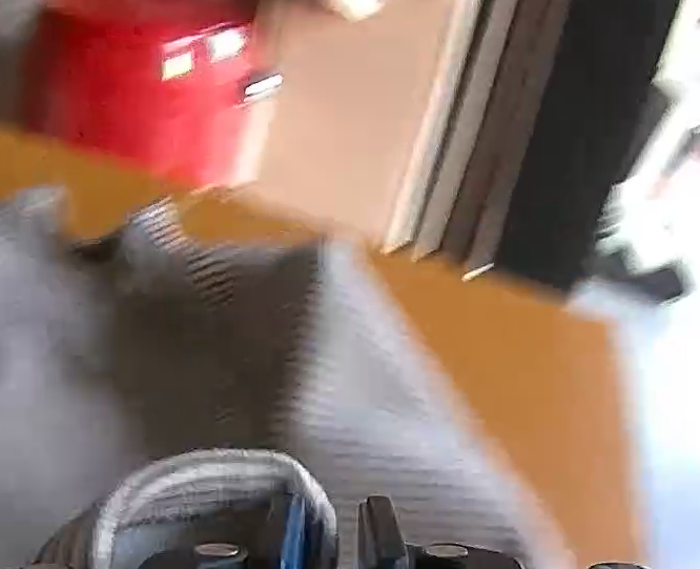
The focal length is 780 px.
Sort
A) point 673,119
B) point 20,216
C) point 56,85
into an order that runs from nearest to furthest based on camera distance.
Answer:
point 20,216, point 56,85, point 673,119

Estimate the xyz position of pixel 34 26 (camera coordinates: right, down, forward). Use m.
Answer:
(-0.328, -0.274, 0.741)

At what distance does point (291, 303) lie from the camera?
25.3 cm

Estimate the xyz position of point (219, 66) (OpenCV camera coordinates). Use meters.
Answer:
(-0.131, -0.221, 0.762)

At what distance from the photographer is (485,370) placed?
1.241 ft

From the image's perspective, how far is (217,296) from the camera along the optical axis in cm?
27.2

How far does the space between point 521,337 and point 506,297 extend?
0.04 m

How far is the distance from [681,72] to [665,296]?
0.55m

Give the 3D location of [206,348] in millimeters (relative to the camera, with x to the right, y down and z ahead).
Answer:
(-48, 21, 258)

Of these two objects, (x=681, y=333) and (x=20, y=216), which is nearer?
(x=20, y=216)

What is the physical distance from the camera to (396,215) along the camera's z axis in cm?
104.1

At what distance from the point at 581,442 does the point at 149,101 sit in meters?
0.56

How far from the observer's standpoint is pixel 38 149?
476 millimetres

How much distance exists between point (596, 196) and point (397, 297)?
120.6 cm

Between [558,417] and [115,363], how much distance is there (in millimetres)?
212

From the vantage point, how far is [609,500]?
31.6cm

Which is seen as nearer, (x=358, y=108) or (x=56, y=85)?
(x=56, y=85)

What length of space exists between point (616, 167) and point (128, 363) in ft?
4.58

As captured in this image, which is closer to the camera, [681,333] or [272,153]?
[272,153]

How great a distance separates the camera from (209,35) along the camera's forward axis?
29.60 inches

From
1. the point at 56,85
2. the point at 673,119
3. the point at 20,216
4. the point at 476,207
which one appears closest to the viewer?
the point at 20,216

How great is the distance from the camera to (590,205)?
152.7 centimetres

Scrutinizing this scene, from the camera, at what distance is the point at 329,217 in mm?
1039
